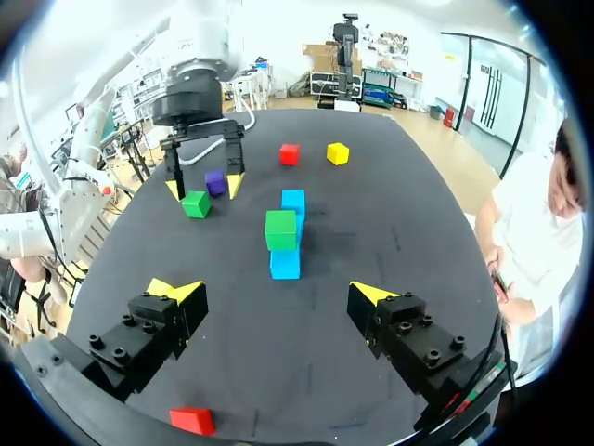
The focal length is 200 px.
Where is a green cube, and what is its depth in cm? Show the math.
Position in the image: (281, 222)
Opposite edges: (280, 210), (281, 250)
Size in the image = sqrt((281 - 280)^2 + (250 - 210)^2) = 40 px
Actual size ≈ 4.0 cm
Depth = focal length * actual size / size in the image = 200 * 4.0 / 40 = 20.0 cm
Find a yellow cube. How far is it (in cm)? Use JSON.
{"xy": [337, 155], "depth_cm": 34.4}
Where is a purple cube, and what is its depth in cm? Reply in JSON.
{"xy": [215, 180], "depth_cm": 29.9}
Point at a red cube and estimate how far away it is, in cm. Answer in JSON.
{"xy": [290, 150], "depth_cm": 34.4}
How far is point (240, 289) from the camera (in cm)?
20.4
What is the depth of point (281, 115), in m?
0.562
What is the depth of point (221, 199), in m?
0.308
